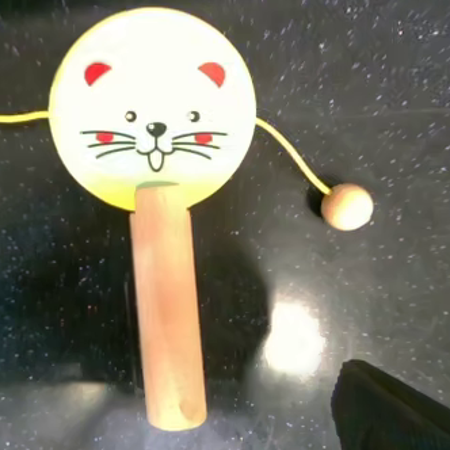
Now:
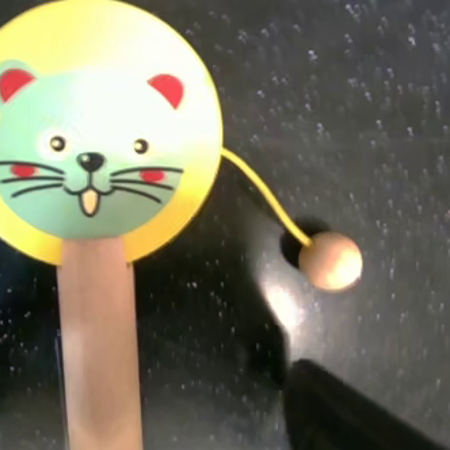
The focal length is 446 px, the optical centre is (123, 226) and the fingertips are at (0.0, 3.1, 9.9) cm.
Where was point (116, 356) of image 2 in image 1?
[179, 277]
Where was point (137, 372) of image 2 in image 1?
[195, 292]
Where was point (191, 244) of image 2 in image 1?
[233, 199]
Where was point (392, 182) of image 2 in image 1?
[393, 145]
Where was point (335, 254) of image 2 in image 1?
[351, 199]
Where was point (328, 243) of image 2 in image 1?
[345, 191]
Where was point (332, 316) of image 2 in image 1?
[351, 257]
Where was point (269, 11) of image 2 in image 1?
[286, 15]
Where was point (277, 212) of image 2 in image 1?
[302, 169]
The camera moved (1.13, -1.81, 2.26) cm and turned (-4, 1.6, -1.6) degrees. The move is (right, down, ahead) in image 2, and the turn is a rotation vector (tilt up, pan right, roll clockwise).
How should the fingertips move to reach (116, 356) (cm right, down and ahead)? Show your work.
Match in image 1: (179, 277)
Lens distortion: small
Corrected for the turn = (179, 277) rotated by (4, -1.6, 1.6) degrees = (165, 247)
Parallax in y = 247 - 356 = -109 px
Pixels from centre = 247 - 226 = 21 px
Depth = (focal length × move down - pixels from centre × move ahead) / parallax = (446 × (-1.81) - 21 × 2.26) / (-109) = (-807.26 - 47.46) / (-109) = -854.72 / (-109) = 7.8 cm
Right of the camera = (x - centre x) × depth / focal length = (116 - 123) × 7.8 / 446 = -0.1 cm
Down from the camera = (y - centre y) × depth / focal length = (356 - 226) × 7.8 / 446 = 2.3 cm
Offset = (right, down, depth) - fingertips = (-0.1, 2.3, 7.8) - (0.0, 3.1, 9.9) = (-0.1, -0.8, -2.1) cm
Would the fingertips close on that exact spot? maybe
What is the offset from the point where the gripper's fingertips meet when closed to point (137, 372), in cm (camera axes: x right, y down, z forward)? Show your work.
Match in image 1: (195, 292)
Lens distortion: small
Corrected for the turn = (195, 292) rotated by (4, -1.6, 1.6) degrees = (180, 262)
Parallax in y = 262 - 372 = -110 px
Pixels from centre = 262 - 226 = 36 px
Depth = (focal length × move down - pixels from centre × move ahead) / parallax = (446 × (-1.81) - 36 × 2.26) / (-110) = (-807.26 - 81.36) / (-110) = -888.62 / (-110) = 8.1 cm
Right of the camera = (x - centre x) × depth / focal length = (137 - 123) × 8.1 / 446 = 0.3 cm
Down from the camera = (y - centre y) × depth / focal length = (372 - 226) × 8.1 / 446 = 2.7 cm
Offset = (right, down, depth) - fingertips = (0.3, 2.7, 8.1) - (0.0, 3.1, 9.9) = (0.3, -0.4, -1.8) cm
Would the fingertips close on that exact spot? maybe
